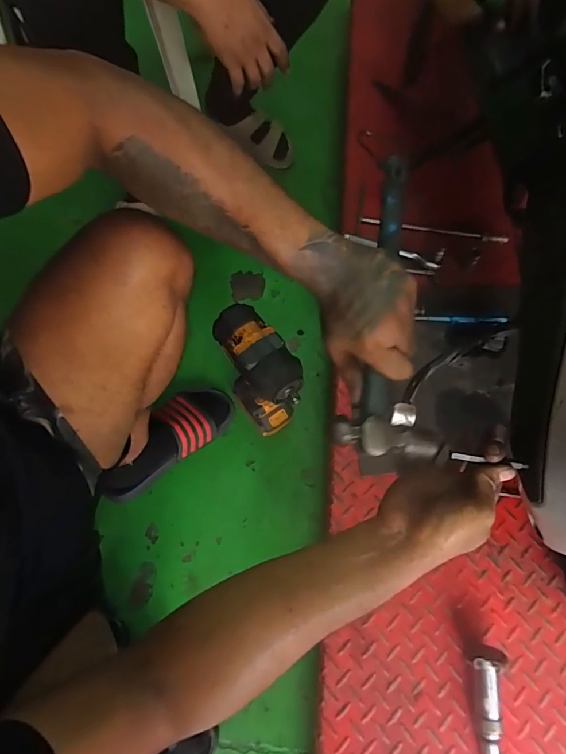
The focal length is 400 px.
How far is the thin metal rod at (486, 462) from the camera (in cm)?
35.7
